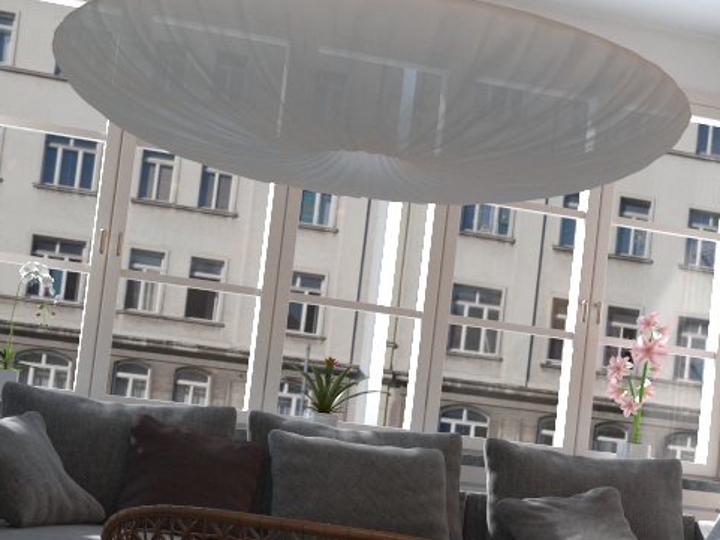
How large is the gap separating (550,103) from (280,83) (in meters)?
0.53

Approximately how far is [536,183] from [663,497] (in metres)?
2.37

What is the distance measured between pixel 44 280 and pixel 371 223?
179 ft

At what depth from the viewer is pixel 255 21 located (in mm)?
2490

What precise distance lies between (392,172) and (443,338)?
2417mm

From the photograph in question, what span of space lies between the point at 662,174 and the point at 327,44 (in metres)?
54.3

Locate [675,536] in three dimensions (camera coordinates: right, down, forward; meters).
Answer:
(1.21, 1.02, 4.99)

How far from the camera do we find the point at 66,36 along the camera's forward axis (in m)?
2.83

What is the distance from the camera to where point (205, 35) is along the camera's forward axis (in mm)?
2550

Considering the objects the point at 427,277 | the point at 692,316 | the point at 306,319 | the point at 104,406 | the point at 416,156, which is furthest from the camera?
the point at 306,319

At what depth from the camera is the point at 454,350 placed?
55722 millimetres

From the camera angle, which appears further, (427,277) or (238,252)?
(238,252)

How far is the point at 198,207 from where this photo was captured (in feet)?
199

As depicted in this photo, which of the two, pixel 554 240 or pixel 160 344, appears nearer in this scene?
pixel 554 240

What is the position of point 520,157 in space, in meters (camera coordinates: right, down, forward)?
(0.34, -0.24, 2.85)

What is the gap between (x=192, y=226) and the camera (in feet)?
199

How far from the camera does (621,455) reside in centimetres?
554

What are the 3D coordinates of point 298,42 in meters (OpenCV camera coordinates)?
(-0.11, -0.42, 2.49)

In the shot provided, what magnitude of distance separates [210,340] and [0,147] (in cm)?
1329

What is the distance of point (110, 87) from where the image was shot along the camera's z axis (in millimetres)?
2897

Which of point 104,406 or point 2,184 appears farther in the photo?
point 2,184

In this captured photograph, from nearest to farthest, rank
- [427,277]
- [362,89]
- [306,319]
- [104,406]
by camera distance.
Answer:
[362,89] < [104,406] < [427,277] < [306,319]

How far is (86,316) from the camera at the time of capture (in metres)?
5.23
